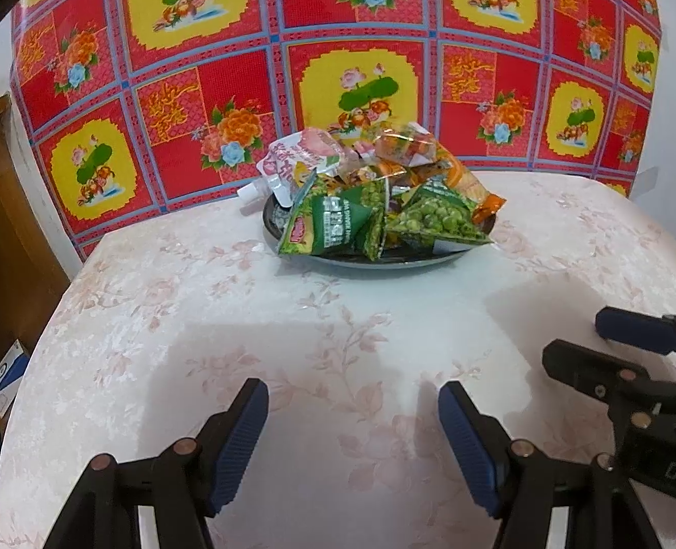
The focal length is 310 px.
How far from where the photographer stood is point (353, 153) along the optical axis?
0.256 m

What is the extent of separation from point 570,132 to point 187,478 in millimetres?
485

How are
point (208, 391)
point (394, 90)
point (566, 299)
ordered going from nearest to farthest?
point (208, 391), point (566, 299), point (394, 90)

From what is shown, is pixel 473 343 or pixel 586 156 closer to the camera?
pixel 473 343

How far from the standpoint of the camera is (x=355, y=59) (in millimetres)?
239

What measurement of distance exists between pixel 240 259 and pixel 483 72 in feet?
0.994

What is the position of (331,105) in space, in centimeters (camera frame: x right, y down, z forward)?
(-0.7, -16.2, 26.6)

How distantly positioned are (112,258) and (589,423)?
37.1 cm

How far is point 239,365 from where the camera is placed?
14.4 cm

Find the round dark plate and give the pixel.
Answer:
(282, 220)

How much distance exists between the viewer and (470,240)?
15.4cm

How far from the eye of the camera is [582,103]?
26.7cm

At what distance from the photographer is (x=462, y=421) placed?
3.39 inches

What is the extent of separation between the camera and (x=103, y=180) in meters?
0.258

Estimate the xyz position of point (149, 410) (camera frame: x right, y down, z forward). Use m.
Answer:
(-0.095, 0.065, 0.124)

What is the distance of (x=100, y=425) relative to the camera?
4.52 inches

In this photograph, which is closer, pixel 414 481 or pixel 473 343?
pixel 414 481

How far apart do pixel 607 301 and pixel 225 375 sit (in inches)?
9.48
